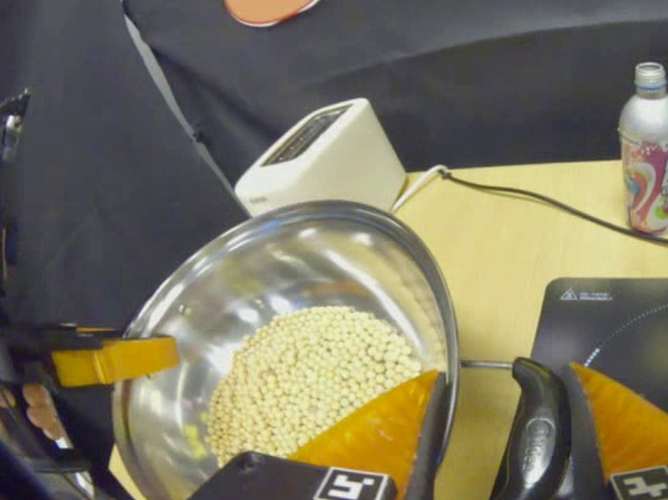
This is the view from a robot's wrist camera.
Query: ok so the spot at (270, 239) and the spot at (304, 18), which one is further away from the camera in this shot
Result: The spot at (304, 18) is the farther one.
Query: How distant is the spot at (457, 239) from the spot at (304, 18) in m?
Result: It comes to 0.536 meters.
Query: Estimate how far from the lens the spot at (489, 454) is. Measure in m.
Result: Its depth is about 0.258 meters.
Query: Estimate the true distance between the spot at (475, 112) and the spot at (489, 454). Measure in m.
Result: That's roughly 0.573 meters.
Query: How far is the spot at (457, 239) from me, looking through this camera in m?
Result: Maybe 0.476 meters.
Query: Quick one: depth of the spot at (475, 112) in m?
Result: It's about 0.590 meters away.
